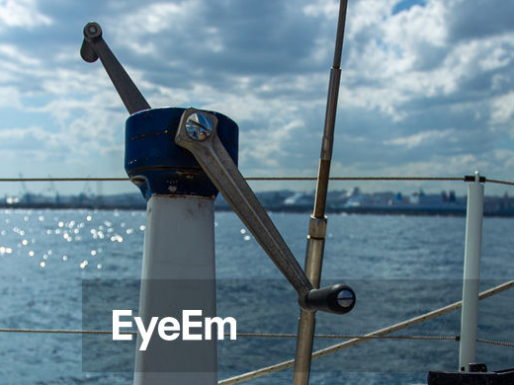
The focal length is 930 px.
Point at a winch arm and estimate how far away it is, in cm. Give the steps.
Location: (254, 210)
Endpoints: (181, 116), (333, 312)
Size in pixels = sqrt((333 - 181)**2 + (312 - 116)**2) = 248 px
Actual size ~ 34.4 cm
Distance from the camera = focal length * actual size / size in pixels = 930 * 34.4 / 248 = 129.0 cm
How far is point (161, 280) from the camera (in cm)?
136.4
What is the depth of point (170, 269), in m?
1.366
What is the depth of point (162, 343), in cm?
136.3
